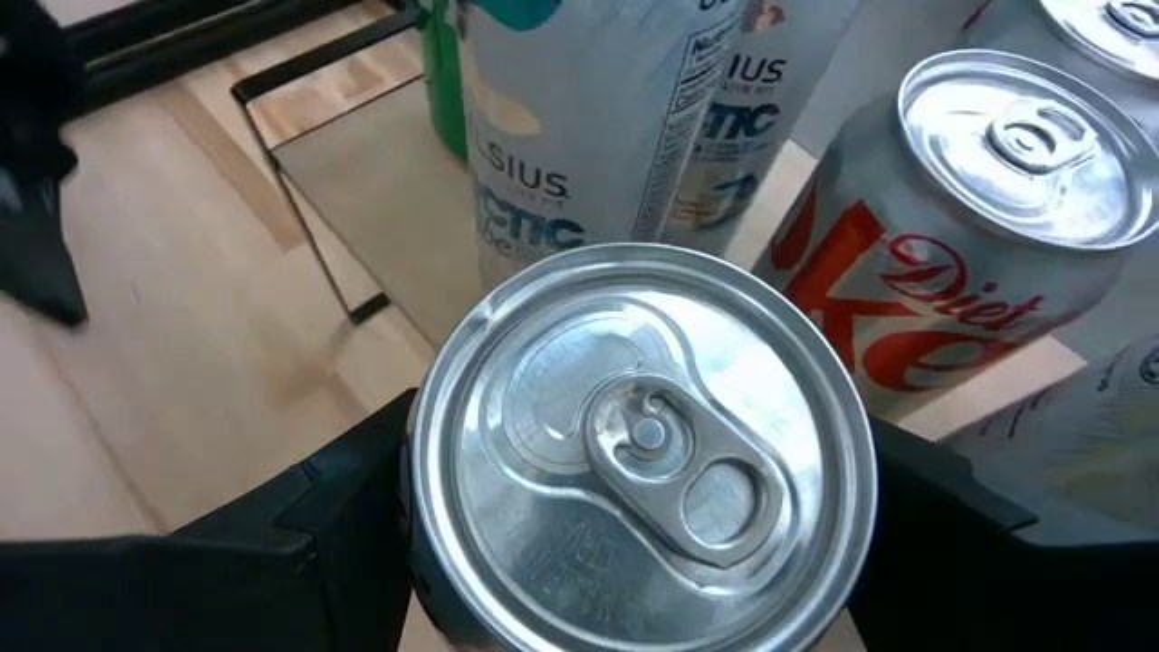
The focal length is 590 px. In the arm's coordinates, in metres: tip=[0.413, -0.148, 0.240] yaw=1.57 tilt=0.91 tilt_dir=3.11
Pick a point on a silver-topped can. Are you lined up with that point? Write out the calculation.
Silver-topped can: pixel (638, 441)
Going straight down, the gripper lands at: (632, 420)
Error right in the image ≈ -0.005 m
Error up in the image ≈ -0.017 m
Image right, in the arm's axes = (cos(yaw), sin(yaw)) = (cos(1.57), sin(1.57)) = (0.001, 1.000)
Image up, in the arm's axes = (-sin(yaw), cos(yaw)) = (-1.000, 0.001)
Move = error right * image right + error up * image up = -0.005 * (0.001, 1.000) + (-0.017) * (-1.000, 0.001) = (0.017, -0.005) m
Goal = tip + move = (0.413, -0.148) + (0.017, -0.005) = (0.430, -0.153) m
Distance to move = sqrt(0.017^2 + (-0.005)^2) = 0.018 m
Lined up (within 0.02 m)? 0.018 < 0.02, so yes
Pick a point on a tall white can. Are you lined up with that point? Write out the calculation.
Tall white can: pixel (623, 118)
Going straight down, the gripper lands at: (632, 420)
Error right in the image ≈ -0.003 m
Error up in the image ≈ 0.048 m
Image right, in the arm's axes = (cos(yaw), sin(yaw)) = (cos(1.57), sin(1.57)) = (0.001, 1.000)
Image up, in the arm's axes = (-sin(yaw), cos(yaw)) = (-1.000, 0.001)
Move = error right * image right + error up * image up = -0.003 * (0.001, 1.000) + 0.048 * (-1.000, 0.001) = (-0.048, -0.003) m
Goal = tip + move = (0.413, -0.148) + (-0.048, -0.003) = (0.365, -0.151) m
Distance to move = sqrt((-0.048)^2 + (-0.003)^2) = 0.048 m
Lined up (within 0.02 m)? 0.048 >= 0.02, so no
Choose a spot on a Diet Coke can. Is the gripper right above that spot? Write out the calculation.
Diet Coke can: pixel (958, 236)
Going straight down, the gripper lands at: (632, 420)
Error right in the image ≈ 0.062 m
Error up in the image ≈ 0.031 m
Image right, in the arm's axes = (cos(yaw), sin(yaw)) = (cos(1.57), sin(1.57)) = (0.001, 1.000)
Image up, in the arm's axes = (-sin(yaw), cos(yaw)) = (-1.000, 0.001)
Move = error right * image right + error up * image up = 0.062 * (0.001, 1.000) + 0.031 * (-1.000, 0.001) = (-0.031, 0.062) m
Goal = tip + move = (0.413, -0.148) + (-0.031, 0.062) = (0.382, -0.086) m
Distance to move = sqrt((-0.031)^2 + 0.062^2) = 0.069 m
Lined up (within 0.02 m)? 0.069 >= 0.02, so no
